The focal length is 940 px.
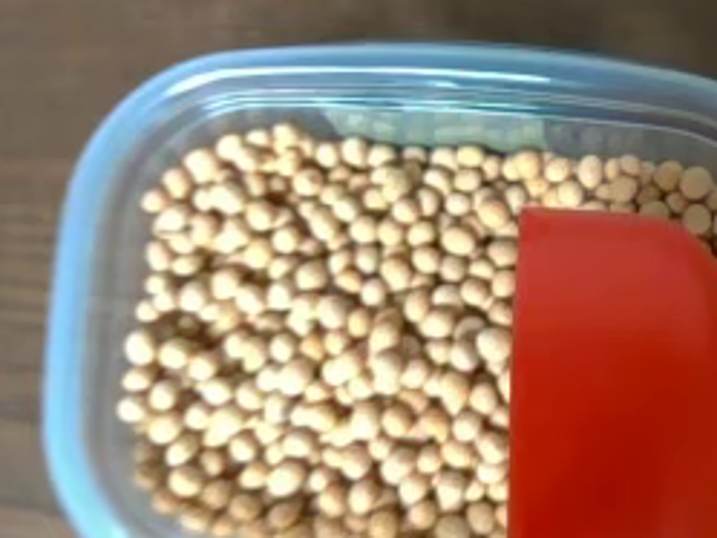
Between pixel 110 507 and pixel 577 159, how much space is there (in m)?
0.125

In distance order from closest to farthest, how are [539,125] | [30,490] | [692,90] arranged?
[692,90] < [539,125] < [30,490]

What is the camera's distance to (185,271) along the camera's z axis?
0.216 m

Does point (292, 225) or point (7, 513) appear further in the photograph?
point (7, 513)

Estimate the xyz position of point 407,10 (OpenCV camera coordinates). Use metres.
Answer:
(0.015, -0.072, 0.270)

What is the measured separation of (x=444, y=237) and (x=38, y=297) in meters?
0.138

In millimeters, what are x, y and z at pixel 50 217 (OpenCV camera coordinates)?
(-88, -14, 291)

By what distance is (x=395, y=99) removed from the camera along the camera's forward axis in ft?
0.653

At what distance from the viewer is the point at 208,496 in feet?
0.676

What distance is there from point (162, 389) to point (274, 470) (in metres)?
0.030

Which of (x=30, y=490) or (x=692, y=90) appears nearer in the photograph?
(x=692, y=90)

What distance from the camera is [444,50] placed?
0.190m

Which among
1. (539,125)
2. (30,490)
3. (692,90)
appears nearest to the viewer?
(692,90)

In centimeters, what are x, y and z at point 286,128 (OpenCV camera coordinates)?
(-1.5, -3.0, 21.2)

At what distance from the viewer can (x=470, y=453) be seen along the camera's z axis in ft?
0.652

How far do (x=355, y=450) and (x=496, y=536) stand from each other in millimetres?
37

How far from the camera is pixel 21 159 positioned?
0.295 meters

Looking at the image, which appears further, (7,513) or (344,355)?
(7,513)

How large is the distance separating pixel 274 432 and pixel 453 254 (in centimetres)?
5.6

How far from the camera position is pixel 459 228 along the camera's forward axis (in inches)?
8.20

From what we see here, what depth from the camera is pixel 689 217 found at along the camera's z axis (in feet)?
0.639

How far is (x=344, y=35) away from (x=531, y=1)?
0.053 meters

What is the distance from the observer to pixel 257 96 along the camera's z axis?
205 mm
